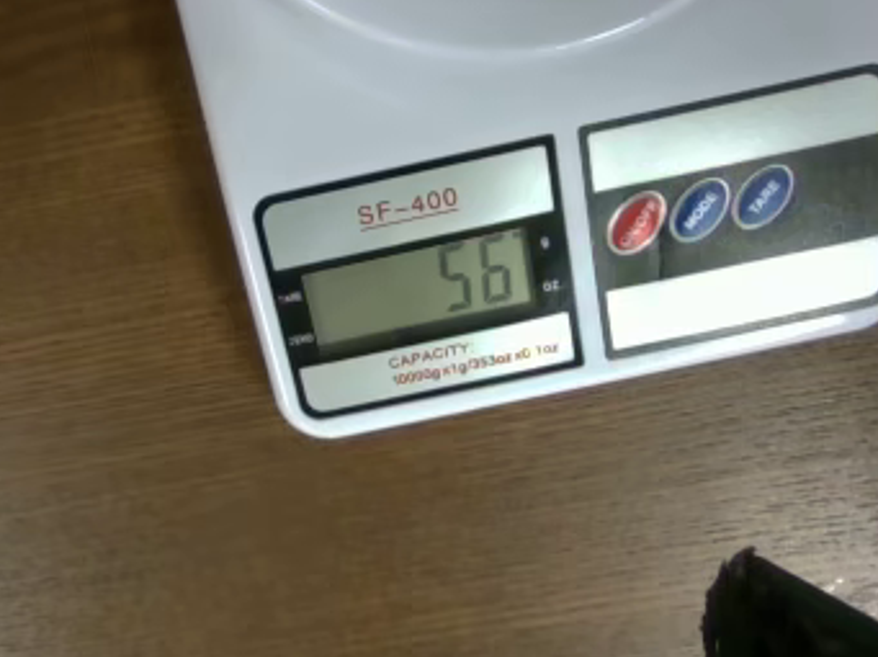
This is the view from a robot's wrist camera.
how far left right up down to get on the white scale at pixel x=567, y=179
Answer in m. Reply in plain English.
Roughly 0.053 m right and 0.014 m up.

After a 0.16 m push forward along its pointing axis, is the end effector still shy of the white scale at pixel x=567, y=179? Yes or no?
No

how much further forward from fingertips to the scale display at pixel x=446, y=282
Answer in m. Reply in plain English.
That'd be 0.105 m.

Align with the scale display at pixel x=446, y=282: left or right? Reply in plain English.
Right!

